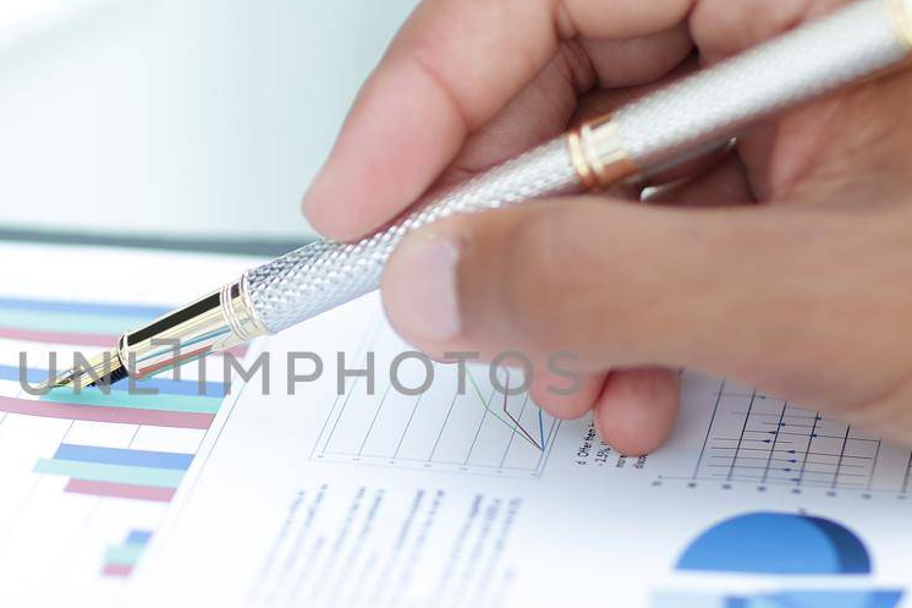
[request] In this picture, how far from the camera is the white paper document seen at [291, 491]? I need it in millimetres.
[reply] The white paper document seen at [291, 491] appears at a camera distance of 432 millimetres.
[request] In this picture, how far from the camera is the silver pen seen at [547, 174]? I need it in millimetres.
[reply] The silver pen seen at [547, 174] appears at a camera distance of 439 millimetres.
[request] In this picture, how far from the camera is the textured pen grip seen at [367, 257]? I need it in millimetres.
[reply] The textured pen grip seen at [367, 257] appears at a camera distance of 450 millimetres.
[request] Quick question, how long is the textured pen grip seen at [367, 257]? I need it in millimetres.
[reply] Measured end to end, the textured pen grip seen at [367, 257] is approximately 54 millimetres.
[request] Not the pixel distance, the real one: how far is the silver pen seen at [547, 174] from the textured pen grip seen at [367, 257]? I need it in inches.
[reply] The estimated distance from the textured pen grip seen at [367, 257] to the silver pen seen at [547, 174] is 1.2 inches.
